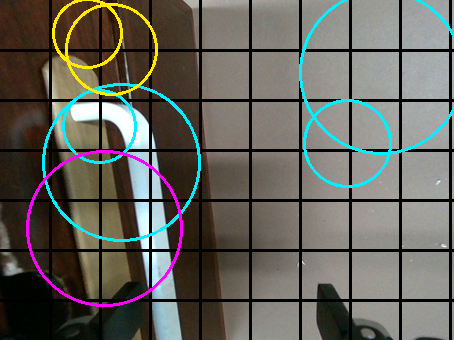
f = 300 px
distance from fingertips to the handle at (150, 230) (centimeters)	6.3
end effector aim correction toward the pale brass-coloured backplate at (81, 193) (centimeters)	left: 6.3, up: 6.3
